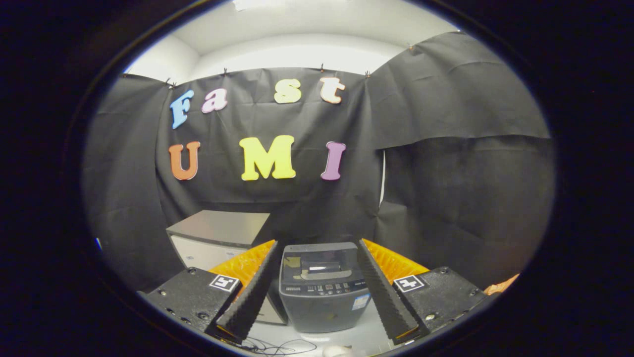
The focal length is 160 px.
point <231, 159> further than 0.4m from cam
yep
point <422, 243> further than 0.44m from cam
yep
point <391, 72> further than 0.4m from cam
yep
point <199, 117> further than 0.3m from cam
yep
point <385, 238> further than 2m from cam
nope
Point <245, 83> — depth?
827mm
